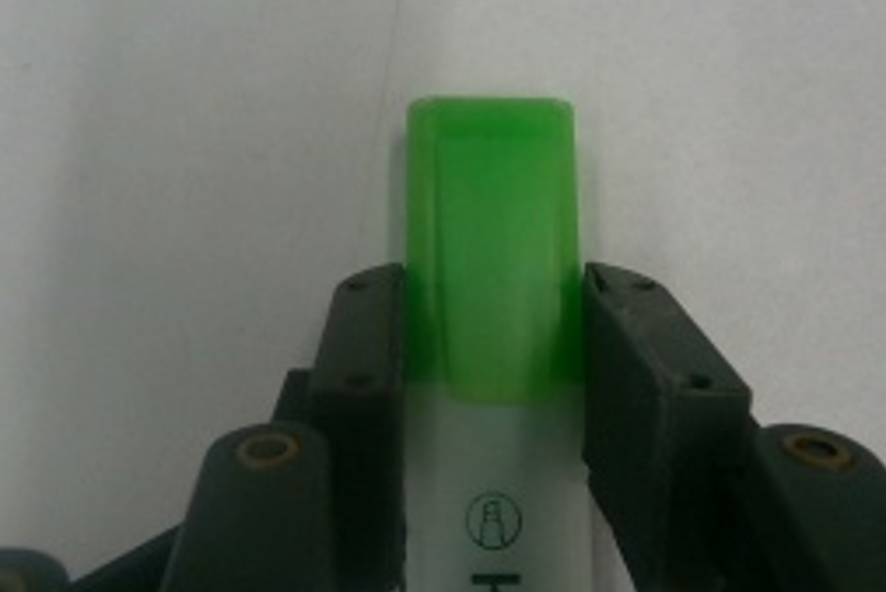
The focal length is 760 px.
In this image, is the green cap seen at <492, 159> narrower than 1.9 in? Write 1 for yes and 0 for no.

1

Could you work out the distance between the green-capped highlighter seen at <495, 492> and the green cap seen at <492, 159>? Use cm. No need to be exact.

about 4 cm

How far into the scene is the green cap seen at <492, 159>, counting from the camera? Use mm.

about 88 mm

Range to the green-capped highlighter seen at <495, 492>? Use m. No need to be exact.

about 0.08 m

